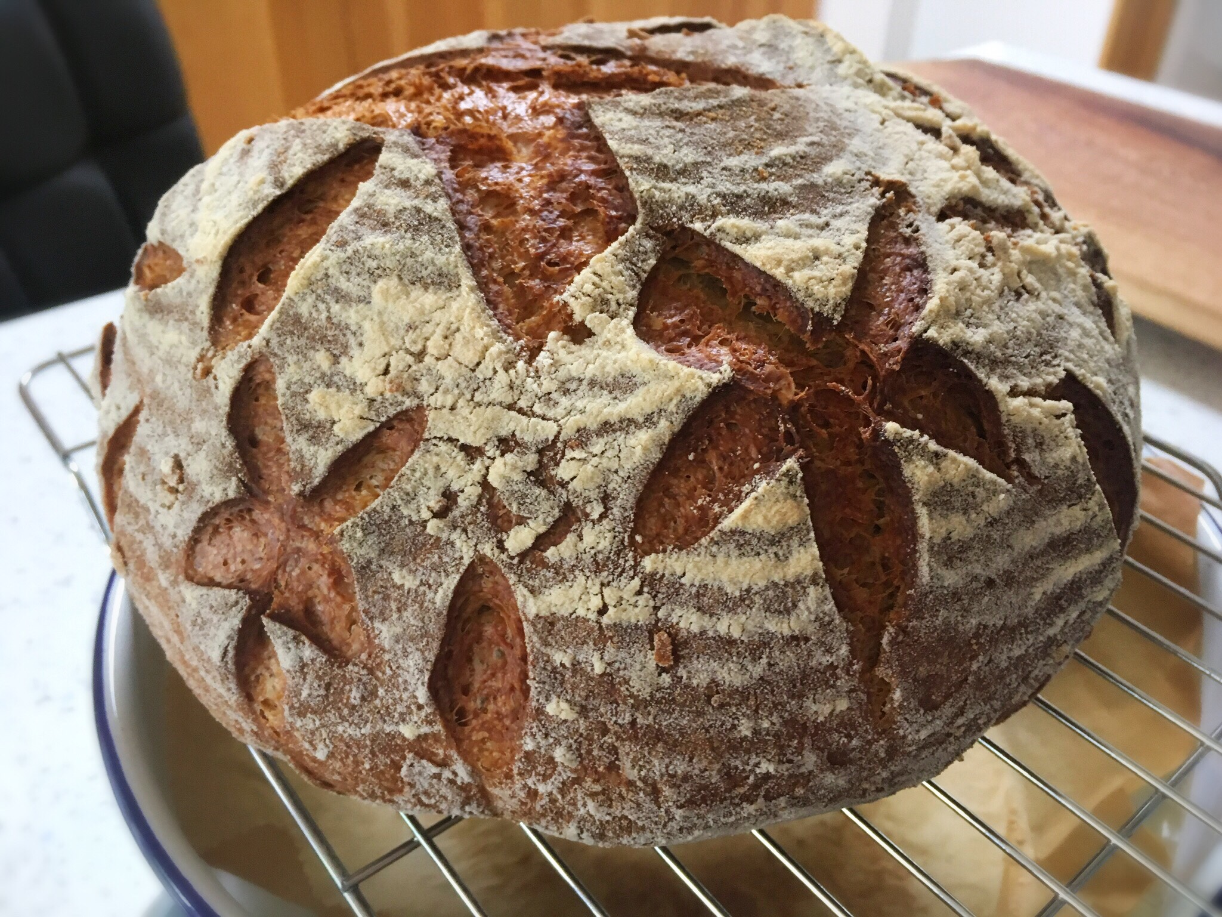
3D distance between the loaf of bread at 616,428 and point 558,290 (cm)	3.6
depth reading for the loaf of bread at 616,428 (cm)	27.2
point 808,410 depth value (cm)	28.3
point 558,290 camera distance (cm)	28.8
point 706,227 depth (cm)	29.1
measured depth of point 299,354 (cm)	28.4
line length point 299,354 to point 808,410 (cm)	10.7
